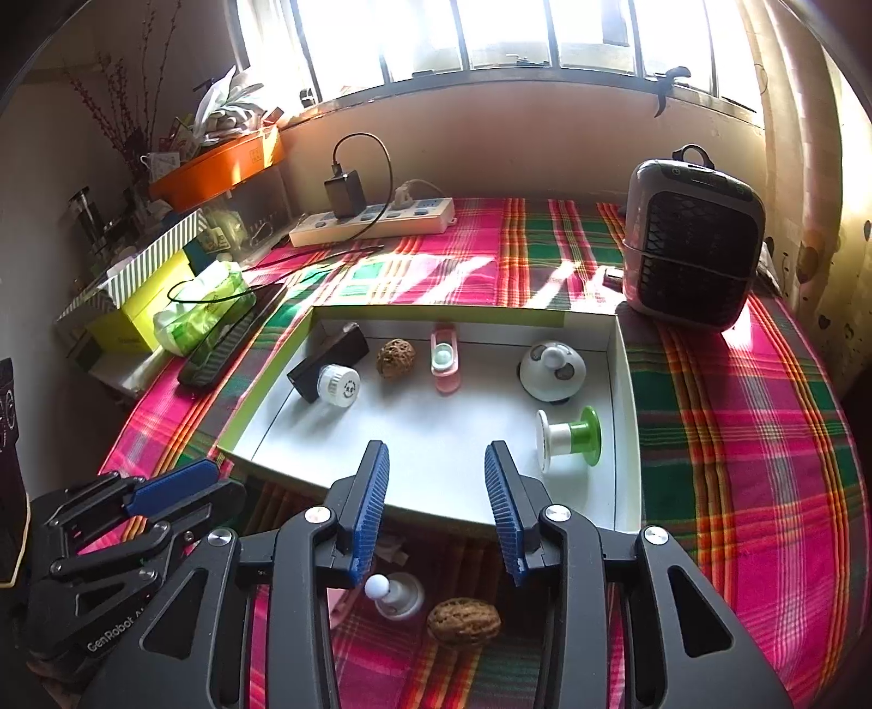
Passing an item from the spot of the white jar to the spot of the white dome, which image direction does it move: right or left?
right
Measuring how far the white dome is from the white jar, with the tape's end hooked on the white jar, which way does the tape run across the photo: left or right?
right
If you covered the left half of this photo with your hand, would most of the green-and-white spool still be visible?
yes
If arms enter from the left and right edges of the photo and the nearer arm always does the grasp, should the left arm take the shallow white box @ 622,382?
no
